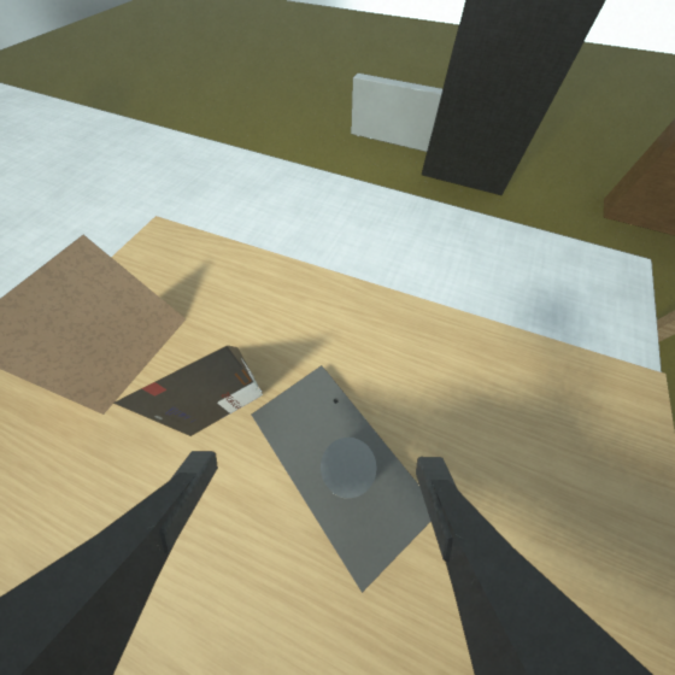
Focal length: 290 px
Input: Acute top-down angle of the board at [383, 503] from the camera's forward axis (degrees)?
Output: 37
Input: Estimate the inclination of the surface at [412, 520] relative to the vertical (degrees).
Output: 90
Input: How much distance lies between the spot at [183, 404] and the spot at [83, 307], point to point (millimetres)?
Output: 118
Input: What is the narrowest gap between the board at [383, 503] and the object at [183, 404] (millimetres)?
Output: 12
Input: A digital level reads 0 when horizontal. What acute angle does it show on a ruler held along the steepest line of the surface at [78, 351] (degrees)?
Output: 62
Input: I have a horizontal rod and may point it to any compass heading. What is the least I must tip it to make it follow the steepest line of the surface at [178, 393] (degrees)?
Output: 90
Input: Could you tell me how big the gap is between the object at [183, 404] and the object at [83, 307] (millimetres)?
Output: 29
